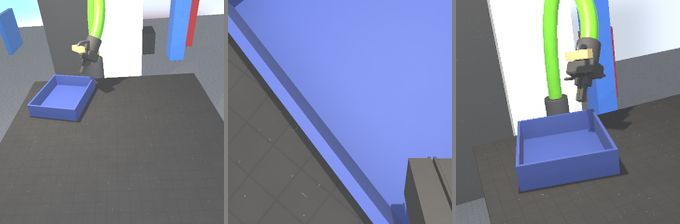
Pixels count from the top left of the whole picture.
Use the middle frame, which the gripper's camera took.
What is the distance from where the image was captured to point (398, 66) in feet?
0.731

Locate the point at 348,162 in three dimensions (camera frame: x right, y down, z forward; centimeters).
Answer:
(0.6, 3.6, 18.3)

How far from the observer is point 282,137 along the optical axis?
23.5 cm

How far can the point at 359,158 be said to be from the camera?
216 mm

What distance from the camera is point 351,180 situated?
158 mm

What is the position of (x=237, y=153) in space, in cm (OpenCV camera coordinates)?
(-9.1, 3.7, 24.0)

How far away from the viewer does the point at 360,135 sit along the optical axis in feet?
0.719

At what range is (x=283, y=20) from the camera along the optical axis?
0.821 ft

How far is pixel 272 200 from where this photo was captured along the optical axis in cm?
22.7

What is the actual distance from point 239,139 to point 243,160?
2.0 cm

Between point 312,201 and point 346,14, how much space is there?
17.1 centimetres

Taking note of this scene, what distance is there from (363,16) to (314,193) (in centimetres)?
16.4

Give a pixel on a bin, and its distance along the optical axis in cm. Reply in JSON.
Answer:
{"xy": [415, 89], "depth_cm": 21.7}

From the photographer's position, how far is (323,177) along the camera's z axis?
222 millimetres
